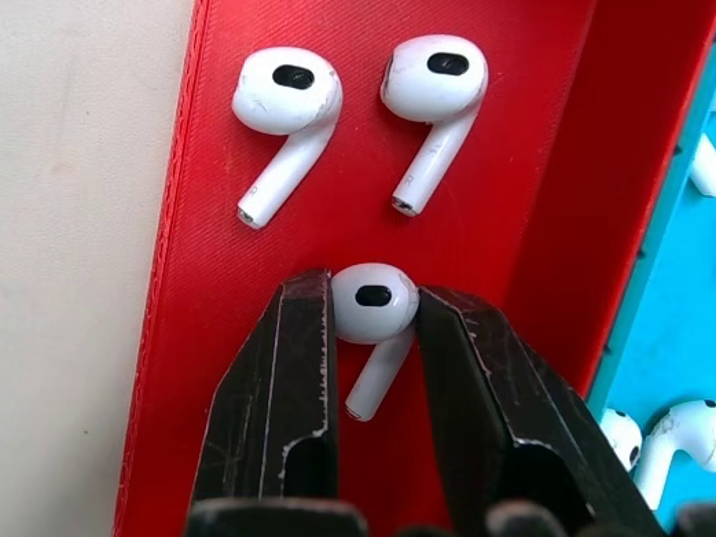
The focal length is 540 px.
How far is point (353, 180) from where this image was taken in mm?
101

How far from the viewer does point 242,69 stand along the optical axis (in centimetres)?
8.5

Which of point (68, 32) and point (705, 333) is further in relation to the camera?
point (705, 333)

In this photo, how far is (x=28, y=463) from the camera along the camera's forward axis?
0.343 feet

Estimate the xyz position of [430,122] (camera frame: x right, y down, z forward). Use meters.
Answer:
(0.013, -0.026, 0.096)

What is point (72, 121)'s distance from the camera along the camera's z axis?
0.092m

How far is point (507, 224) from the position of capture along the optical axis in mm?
109

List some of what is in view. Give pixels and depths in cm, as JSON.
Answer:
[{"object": "red plastic tray", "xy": [248, 15], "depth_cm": 9.0}, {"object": "tiny glossy white stemmed earbud", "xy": [374, 309], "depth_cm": 9.1}]

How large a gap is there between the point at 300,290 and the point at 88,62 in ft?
0.176

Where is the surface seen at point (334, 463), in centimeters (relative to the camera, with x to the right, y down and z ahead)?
(-0.3, 2.2, 6.1)

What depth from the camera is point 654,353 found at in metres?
0.124

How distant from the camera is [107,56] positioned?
0.091 m

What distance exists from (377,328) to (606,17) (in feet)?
0.227

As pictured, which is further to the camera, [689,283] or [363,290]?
[689,283]

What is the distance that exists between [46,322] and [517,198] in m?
0.093

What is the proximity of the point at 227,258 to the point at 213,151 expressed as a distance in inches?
0.78

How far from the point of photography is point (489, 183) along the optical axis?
0.349ft
